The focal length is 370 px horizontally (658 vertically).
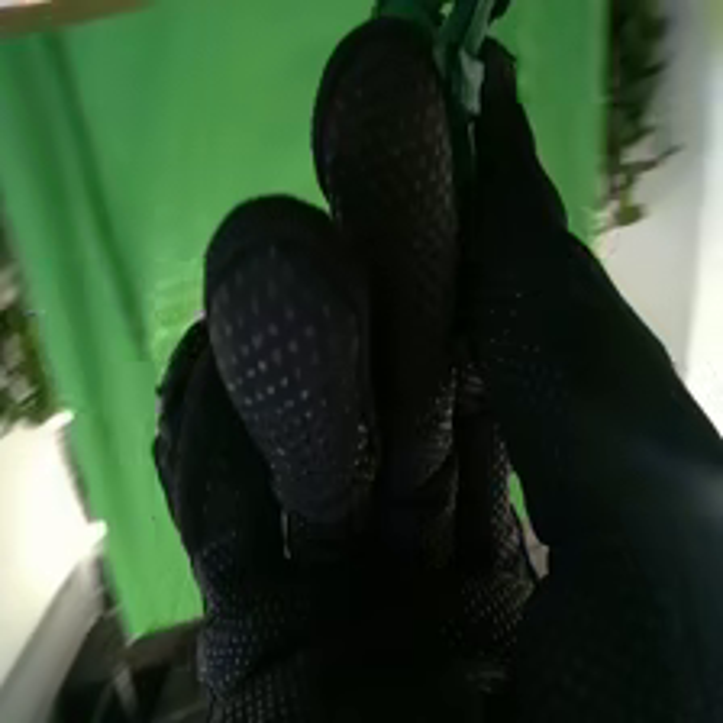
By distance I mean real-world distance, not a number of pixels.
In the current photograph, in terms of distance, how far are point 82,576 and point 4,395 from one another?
3.504 feet

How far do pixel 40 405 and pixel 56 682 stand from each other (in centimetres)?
118.9

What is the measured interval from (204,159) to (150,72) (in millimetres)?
212

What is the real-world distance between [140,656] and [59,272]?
2.214 m

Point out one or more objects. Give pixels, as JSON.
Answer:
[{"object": "green stem", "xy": [469, 37]}]

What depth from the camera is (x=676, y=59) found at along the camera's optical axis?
7.506 ft

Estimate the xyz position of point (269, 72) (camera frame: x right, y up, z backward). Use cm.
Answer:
(-29.4, 49.6, -111.8)

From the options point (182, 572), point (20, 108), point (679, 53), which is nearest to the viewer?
point (20, 108)

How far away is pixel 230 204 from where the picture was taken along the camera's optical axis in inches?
46.52

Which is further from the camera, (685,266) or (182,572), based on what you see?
(685,266)

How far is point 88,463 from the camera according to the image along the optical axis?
1.261 m

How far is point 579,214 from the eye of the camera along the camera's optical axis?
1.280 meters

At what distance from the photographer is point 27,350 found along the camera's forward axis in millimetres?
2357

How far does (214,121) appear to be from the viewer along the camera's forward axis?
1.133 meters

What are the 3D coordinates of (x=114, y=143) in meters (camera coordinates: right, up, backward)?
(-0.792, 0.383, -1.142)

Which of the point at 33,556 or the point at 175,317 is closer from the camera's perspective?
the point at 175,317

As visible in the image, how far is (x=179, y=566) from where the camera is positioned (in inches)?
55.37

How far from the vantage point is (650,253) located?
2.655m
